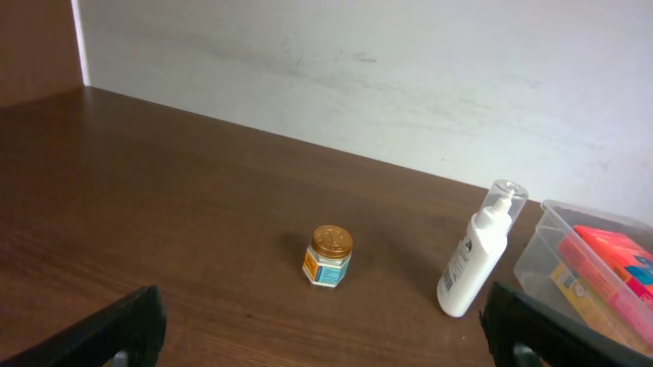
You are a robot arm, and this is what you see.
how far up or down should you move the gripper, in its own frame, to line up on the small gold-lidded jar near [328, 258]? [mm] 122mm down.
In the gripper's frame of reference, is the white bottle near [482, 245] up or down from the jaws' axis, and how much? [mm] 98mm down.
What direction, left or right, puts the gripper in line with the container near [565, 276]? Right.
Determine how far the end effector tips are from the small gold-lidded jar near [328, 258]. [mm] ~211mm.
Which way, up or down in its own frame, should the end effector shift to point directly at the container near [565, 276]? Down.
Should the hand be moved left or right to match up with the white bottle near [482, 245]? Right.
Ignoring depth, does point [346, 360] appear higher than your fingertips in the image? No.
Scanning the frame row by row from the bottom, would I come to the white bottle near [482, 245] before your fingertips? No.
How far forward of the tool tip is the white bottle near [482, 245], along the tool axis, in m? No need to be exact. ~0.16m.
